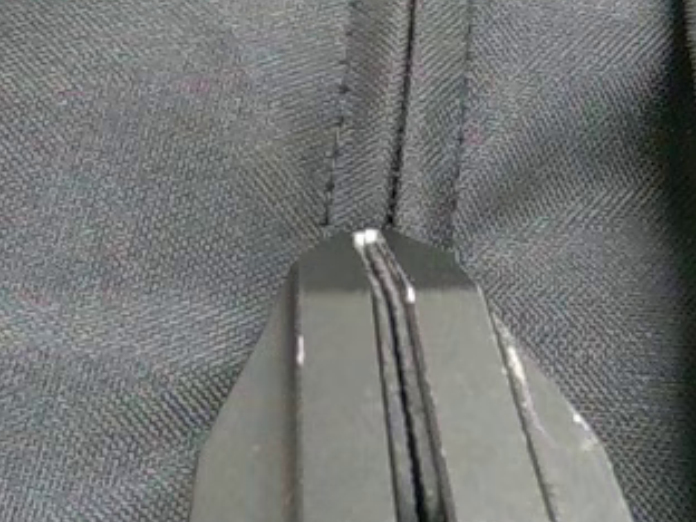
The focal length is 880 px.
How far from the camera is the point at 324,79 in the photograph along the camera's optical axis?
113mm

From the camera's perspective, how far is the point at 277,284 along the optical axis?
99 millimetres

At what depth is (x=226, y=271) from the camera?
0.101 m

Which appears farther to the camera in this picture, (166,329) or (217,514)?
(166,329)

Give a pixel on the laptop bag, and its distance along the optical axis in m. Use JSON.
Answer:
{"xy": [16, 94], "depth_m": 0.114}

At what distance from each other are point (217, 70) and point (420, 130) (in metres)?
0.029

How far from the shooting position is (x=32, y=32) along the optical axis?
0.391 ft

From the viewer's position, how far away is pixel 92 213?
0.105 m

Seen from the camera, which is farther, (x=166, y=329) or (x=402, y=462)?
(x=166, y=329)

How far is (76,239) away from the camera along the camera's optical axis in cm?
10.4

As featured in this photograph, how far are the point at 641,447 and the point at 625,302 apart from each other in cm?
1.7

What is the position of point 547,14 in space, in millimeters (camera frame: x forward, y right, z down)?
(118, 27, -33)

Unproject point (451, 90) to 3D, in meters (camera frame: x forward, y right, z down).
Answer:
(0.110, 0.013, -0.021)

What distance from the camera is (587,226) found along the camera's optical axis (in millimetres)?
104

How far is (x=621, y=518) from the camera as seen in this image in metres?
0.064

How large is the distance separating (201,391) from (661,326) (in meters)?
0.049

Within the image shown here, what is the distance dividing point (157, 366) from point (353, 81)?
4.4 cm
